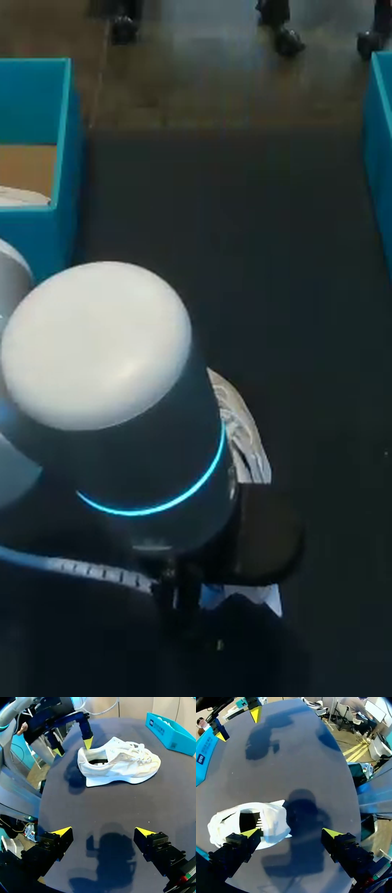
What's the distance to point [310, 854] from the camera position (mm)?
=> ~190 millimeters
What's the distance to point [285, 762] from the camera position (mm)?
=> ~244 millimeters
What's the distance to point [356, 752] from the camera position (mm)?
=> ~1078 millimeters
What's the distance to point [308, 835] from the camera position (mm)?
=> ~202 millimeters
What's the distance to point [344, 765] from the camera position (mm)?
=> ~233 millimeters
What's the distance to point [322, 796] from the camera position (mm)?
=> ~219 millimeters
Give an estimate of the distance between point [274, 768] and point [356, 752]. Use mm.
=> ~1574 millimeters
